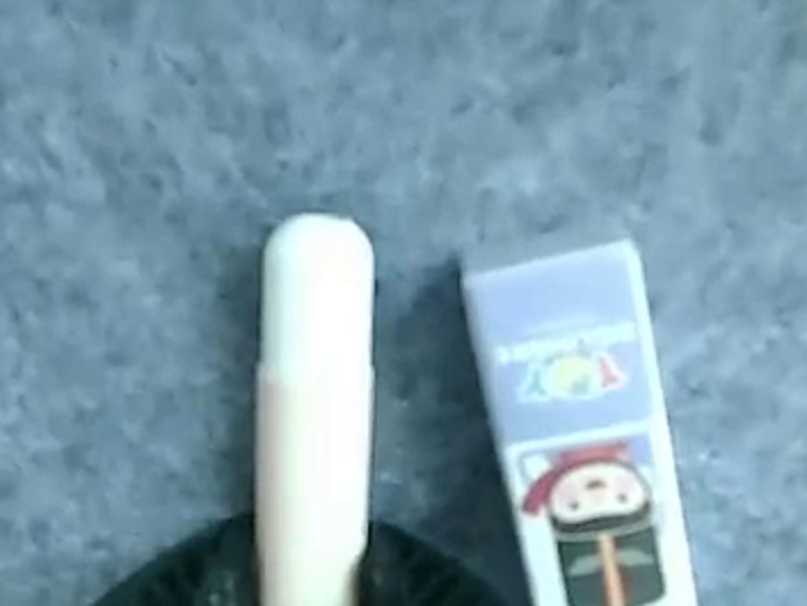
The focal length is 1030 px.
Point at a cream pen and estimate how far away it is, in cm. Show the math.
Pixel: (316, 376)
Endpoints: (259, 557), (359, 559)
Span in the image = sqrt((359 - 259)**2 + (559 - 557)**2) = 100 px
Real span ~ 1.1 cm
Distance from the camera = focal length * real span / span in the image = 1030 * 1.1 / 100 = 11.3 cm
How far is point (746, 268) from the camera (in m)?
0.108
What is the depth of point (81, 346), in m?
0.115
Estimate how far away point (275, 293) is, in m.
0.106
